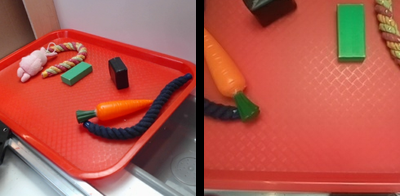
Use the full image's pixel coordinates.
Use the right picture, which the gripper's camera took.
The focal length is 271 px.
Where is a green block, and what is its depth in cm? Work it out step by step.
Location: (351, 33)
Edge pixels: (350, 4), (350, 60)
Span in the image = 60 − 4 = 56 px
True span ≈ 6.1 cm
Distance = focal length × true span ÷ span in the image = 271 × 6.1 ÷ 56 = 29.5 cm
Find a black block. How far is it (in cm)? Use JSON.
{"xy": [269, 0], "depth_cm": 26.1}
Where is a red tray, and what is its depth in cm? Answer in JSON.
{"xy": [337, 153], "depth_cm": 28.7}
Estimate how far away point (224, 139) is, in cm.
28.8
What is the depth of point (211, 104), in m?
0.281
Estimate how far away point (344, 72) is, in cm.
29.4
